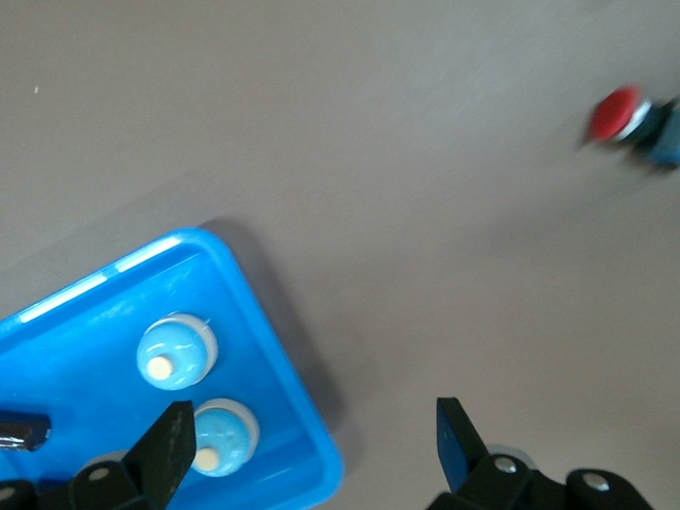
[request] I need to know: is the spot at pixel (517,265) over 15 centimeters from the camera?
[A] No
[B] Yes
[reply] B
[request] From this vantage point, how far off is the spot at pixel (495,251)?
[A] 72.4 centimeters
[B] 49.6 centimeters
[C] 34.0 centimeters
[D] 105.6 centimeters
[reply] C
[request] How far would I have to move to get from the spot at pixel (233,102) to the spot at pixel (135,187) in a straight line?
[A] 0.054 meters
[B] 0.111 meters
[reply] B
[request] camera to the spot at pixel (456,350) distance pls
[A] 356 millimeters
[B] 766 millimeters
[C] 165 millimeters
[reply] A
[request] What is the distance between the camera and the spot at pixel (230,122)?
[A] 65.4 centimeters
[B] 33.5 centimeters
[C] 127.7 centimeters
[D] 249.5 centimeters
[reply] B
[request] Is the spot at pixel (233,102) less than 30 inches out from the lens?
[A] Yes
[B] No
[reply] A
